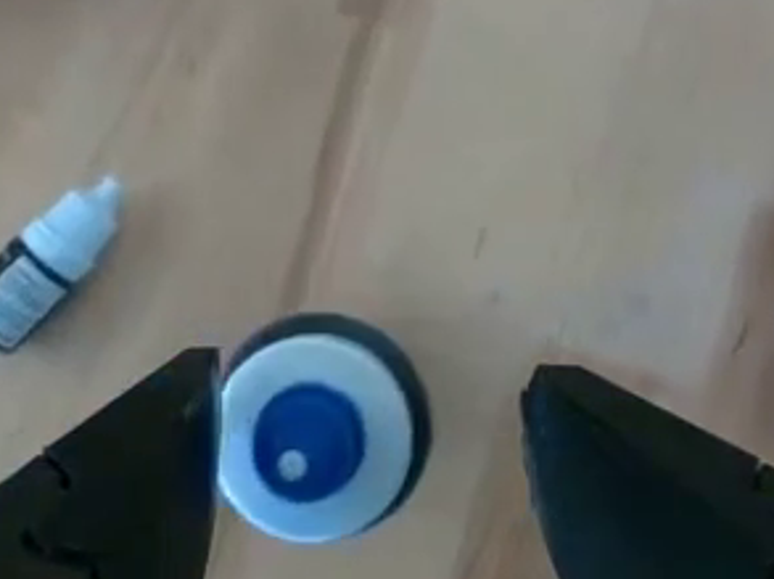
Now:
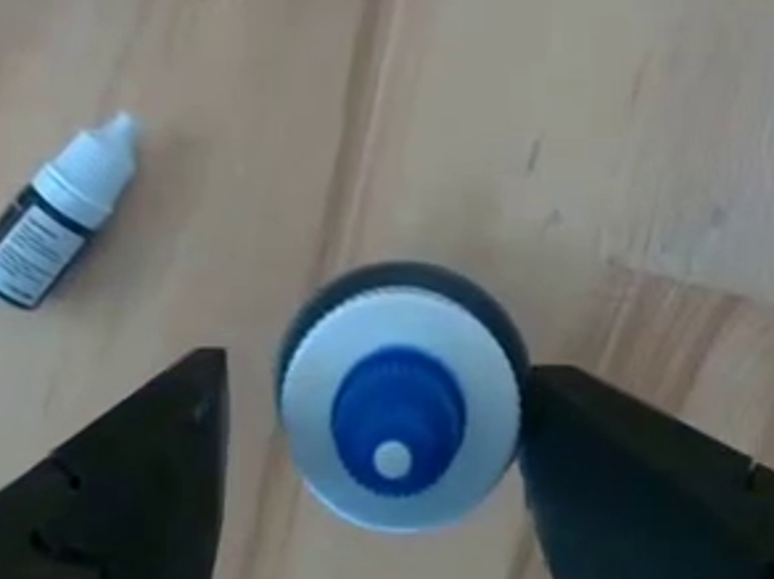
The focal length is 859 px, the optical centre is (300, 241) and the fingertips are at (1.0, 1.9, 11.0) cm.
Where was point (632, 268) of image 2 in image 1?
[564, 346]
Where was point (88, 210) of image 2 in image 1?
[71, 264]
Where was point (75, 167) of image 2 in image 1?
[62, 224]
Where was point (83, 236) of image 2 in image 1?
[64, 288]
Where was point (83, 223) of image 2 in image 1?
[65, 276]
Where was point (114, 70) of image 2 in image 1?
[105, 136]
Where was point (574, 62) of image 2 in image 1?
[520, 158]
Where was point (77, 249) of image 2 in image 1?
[58, 300]
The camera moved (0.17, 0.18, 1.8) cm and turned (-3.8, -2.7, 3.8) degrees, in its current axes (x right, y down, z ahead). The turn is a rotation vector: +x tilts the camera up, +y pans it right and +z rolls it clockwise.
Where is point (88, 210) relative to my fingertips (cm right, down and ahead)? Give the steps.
In image 1: (71, 264)
Lens distortion: small
With the camera's turn undone = (71, 264) rotated by (3.8, 2.7, -3.8) degrees = (114, 221)
Parallax in x = 114 - 88 = 26 px
Pixels from centre = 114 - 300 = -186 px
Depth = (focal length * move right - pixels from centre * move ahead) / parallax = (859 * 0.17 - (-186) * 1.8) / 26 = (146.03 - (-334.8)) / 26 = 480.83 / 26 = 18.5 cm
Right of the camera = (x - centre x) * depth / focal length = (88 - 300) * 18.5 / 859 = -4.6 cm
Down from the camera = (y - centre y) * depth / focal length = (210 - 241) * 18.5 / 859 = -0.7 cm
From the fingertips = (right, down, depth) - fingertips = (-4.6, -0.7, 18.5) - (1.0, 1.9, 11.0) = (-5.6, -2.6, 7.5) cm
Would the fingertips close on that exact spot? no
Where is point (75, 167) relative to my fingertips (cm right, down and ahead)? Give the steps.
In image 1: (62, 224)
Lens distortion: small
With the camera's turn undone = (62, 224) rotated by (3.8, 2.7, -3.8) degrees = (102, 182)
Parallax in x = 102 - 75 = 27 px
Pixels from centre = 102 - 300 = -198 px
Depth = (focal length * move right - pixels from centre * move ahead) / parallax = (859 * 0.17 - (-198) * 1.8) / 27 = (146.03 - (-356.4)) / 27 = 502.43 / 27 = 18.6 cm
Right of the camera = (x - centre x) * depth / focal length = (75 - 300) * 18.6 / 859 = -4.9 cm
Down from the camera = (y - centre y) * depth / focal length = (167 - 241) * 18.6 / 859 = -1.6 cm
From the fingertips = (right, down, depth) - fingertips = (-4.9, -1.6, 18.6) - (1.0, 1.9, 11.0) = (-5.9, -3.5, 7.6) cm
Would the fingertips close on that exact spot? no
